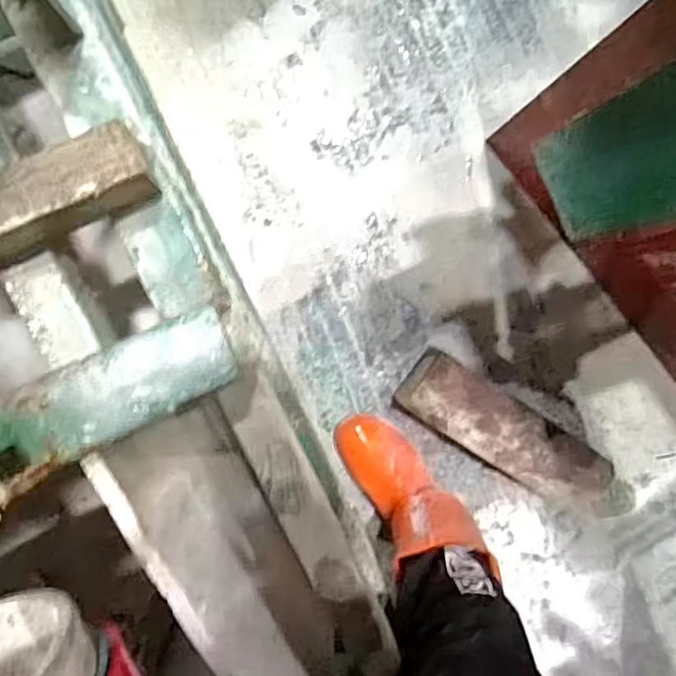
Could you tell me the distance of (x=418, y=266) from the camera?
2.800 feet

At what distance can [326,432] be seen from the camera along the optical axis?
85.6 cm

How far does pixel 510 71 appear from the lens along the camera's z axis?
835mm

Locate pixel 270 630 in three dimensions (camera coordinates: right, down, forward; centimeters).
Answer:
(-5.2, 22.8, 49.4)

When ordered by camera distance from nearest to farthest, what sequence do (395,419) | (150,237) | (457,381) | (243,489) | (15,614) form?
(15,614) → (150,237) → (243,489) → (457,381) → (395,419)

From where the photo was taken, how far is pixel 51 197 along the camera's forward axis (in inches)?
14.97

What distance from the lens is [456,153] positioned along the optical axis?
2.751ft

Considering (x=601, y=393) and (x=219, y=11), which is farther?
(x=601, y=393)

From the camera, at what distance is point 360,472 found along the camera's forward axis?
82.4 cm

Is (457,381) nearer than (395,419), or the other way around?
(457,381)

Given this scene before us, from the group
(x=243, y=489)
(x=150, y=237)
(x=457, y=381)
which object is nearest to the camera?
(x=150, y=237)

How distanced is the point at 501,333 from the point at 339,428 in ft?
0.850

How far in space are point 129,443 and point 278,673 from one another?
203 mm

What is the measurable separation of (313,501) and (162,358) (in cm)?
20.6

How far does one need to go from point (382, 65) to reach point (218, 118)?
0.735ft

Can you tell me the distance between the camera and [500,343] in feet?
2.865

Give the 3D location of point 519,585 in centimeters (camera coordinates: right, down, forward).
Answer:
(25.5, 34.8, 89.1)

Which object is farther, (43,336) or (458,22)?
(458,22)

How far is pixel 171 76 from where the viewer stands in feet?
2.631

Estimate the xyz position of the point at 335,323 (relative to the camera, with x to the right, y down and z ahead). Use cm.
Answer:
(-0.3, -1.9, 84.8)

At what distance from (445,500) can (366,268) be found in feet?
1.029

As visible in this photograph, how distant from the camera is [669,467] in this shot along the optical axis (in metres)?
0.899

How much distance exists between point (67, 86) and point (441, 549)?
534mm
